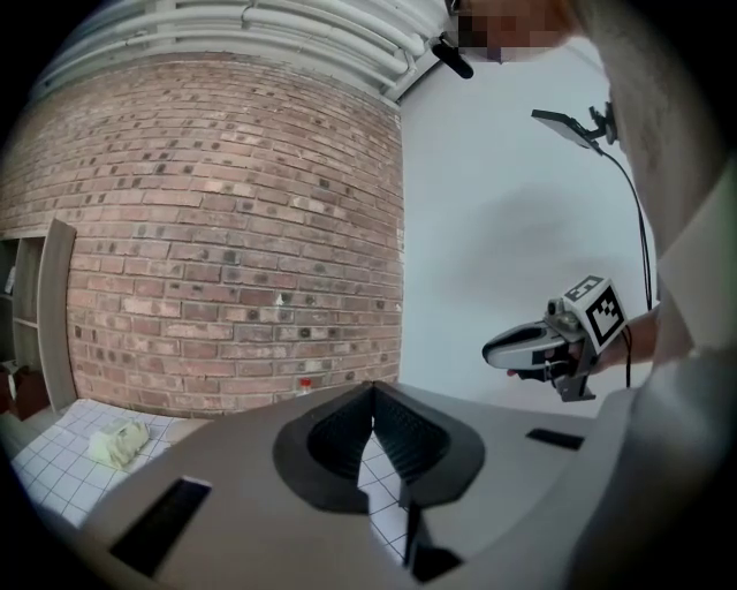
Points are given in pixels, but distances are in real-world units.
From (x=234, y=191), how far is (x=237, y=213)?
8.6 cm

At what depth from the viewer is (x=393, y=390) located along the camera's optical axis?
3.91 inches

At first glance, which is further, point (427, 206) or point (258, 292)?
point (427, 206)

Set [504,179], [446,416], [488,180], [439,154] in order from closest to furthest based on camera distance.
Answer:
[446,416] → [504,179] → [488,180] → [439,154]

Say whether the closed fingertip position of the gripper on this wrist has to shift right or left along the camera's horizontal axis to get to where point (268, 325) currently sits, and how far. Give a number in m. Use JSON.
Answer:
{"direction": "left", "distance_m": 0.334}

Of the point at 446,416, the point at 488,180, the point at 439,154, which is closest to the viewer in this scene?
the point at 446,416

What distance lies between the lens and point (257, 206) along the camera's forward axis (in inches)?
19.30

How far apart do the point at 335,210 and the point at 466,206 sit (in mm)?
505

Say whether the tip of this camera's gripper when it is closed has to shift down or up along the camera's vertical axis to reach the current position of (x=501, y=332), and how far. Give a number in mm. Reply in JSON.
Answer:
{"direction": "down", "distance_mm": 53}

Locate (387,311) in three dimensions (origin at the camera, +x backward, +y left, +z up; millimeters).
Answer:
(-766, -78, -66)

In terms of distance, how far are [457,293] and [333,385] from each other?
1.901 feet

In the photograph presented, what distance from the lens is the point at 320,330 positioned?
60.6 cm

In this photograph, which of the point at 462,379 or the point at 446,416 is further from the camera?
the point at 462,379

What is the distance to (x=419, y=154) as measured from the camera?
75.7cm

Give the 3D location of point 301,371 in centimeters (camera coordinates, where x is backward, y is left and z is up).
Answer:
(-56.1, 24.1, -26.3)

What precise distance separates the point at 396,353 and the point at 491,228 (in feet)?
2.099

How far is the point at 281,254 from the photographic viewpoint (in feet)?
1.764

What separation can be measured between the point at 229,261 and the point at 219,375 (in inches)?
14.20

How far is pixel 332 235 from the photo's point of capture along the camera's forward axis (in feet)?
2.083

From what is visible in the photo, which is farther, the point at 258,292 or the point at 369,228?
the point at 369,228

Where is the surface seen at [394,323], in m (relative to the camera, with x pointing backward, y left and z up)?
(-0.787, -0.112, -0.121)

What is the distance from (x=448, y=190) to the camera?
624 mm

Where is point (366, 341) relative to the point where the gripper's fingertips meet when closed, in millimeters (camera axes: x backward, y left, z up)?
(-596, 21, -132)

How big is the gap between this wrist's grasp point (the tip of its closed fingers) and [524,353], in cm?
19.0

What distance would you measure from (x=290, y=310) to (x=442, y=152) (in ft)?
3.092

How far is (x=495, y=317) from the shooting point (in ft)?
1.526

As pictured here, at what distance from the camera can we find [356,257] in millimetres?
690
